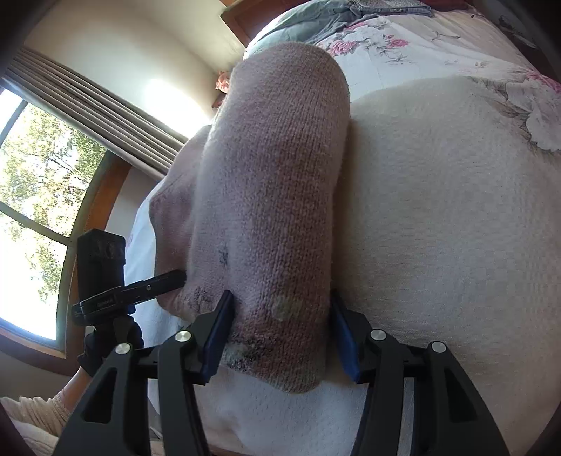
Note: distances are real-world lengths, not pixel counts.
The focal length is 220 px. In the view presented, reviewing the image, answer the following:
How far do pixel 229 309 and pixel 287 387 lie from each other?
0.05 metres

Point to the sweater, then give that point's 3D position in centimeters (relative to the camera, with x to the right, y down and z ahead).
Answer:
(274, 174), at (-0.3, -3.1, 10.3)

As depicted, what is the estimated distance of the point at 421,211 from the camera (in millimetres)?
91

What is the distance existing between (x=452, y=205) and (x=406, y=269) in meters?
0.04

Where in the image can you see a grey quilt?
(315, 17)

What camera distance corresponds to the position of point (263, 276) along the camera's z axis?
98 millimetres

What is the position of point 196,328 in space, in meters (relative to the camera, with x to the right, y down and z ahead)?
(-0.036, 0.039, 0.082)

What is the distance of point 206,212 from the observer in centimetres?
14.3

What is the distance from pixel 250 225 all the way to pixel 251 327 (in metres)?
0.05

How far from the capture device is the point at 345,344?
7.4 cm

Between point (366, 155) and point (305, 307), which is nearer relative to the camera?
point (305, 307)

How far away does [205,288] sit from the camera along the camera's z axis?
0.457 feet

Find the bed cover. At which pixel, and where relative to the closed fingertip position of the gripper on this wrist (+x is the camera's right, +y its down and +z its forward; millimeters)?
[438,210], offset (78, -51, -43)

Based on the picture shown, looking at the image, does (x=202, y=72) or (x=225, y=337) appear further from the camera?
(x=202, y=72)

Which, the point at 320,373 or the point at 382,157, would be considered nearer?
the point at 320,373

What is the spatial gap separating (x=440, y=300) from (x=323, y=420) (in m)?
0.08

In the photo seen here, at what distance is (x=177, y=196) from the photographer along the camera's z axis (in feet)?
0.67

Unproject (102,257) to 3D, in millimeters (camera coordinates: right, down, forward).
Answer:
(-208, 23, 187)

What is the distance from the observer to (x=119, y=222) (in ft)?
3.46

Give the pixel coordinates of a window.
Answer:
[31, 210]

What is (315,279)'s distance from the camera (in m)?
0.10
